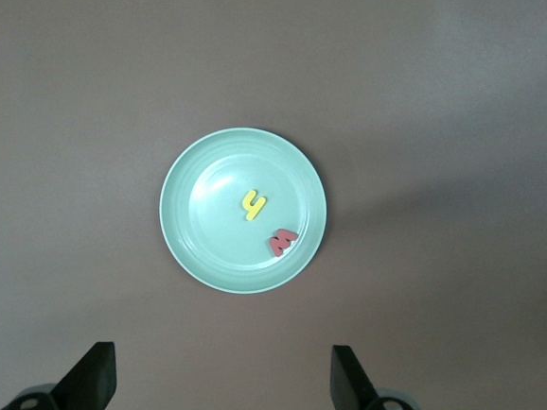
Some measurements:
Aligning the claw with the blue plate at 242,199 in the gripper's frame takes 0.4 centimeters to the right and 6.8 centimeters up.
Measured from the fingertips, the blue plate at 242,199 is 30.1 centimeters away.
